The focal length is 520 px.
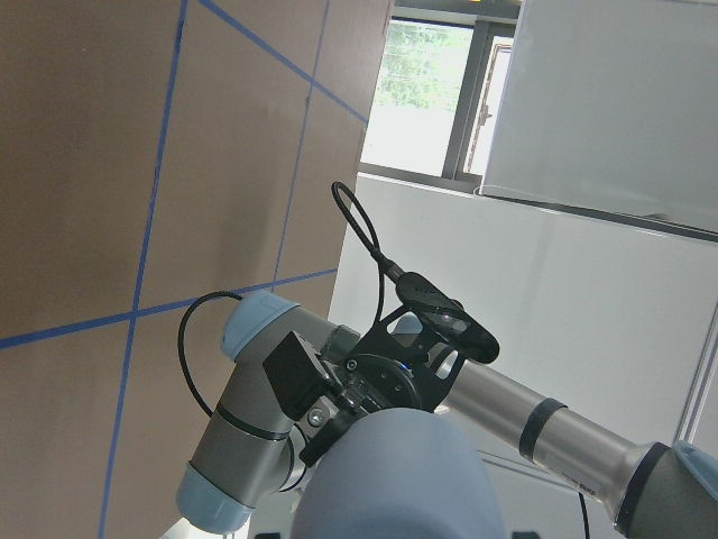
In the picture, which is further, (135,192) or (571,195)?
(571,195)

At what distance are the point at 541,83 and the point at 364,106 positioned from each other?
1422 mm

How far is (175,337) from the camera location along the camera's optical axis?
0.767 m

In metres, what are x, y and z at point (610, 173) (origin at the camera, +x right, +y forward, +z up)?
(1.129, 2.333, 0.441)

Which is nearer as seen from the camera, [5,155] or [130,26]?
[5,155]

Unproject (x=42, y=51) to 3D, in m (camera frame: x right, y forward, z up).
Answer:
(-0.279, 0.456, 0.194)

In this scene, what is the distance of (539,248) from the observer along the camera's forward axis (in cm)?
239.7

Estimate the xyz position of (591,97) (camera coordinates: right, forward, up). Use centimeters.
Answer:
(104.0, 232.5, 78.0)

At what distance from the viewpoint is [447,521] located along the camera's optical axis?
0.560ft

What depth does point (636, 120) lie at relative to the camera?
7.503ft

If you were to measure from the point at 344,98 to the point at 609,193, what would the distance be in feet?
5.400

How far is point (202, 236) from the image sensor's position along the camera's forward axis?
77.0 cm

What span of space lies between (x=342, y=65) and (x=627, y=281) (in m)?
1.780

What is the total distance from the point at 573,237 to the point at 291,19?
6.123 ft

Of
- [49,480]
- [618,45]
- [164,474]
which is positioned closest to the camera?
[49,480]

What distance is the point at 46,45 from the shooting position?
0.458 m

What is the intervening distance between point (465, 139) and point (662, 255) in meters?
1.051

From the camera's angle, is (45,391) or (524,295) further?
(524,295)

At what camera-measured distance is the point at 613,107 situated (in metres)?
2.307

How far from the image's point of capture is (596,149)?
2341 millimetres

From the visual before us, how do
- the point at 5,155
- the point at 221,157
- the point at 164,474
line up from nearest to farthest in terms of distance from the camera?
1. the point at 5,155
2. the point at 221,157
3. the point at 164,474

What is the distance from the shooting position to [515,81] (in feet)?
7.893

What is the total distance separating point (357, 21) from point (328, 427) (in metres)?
1.059
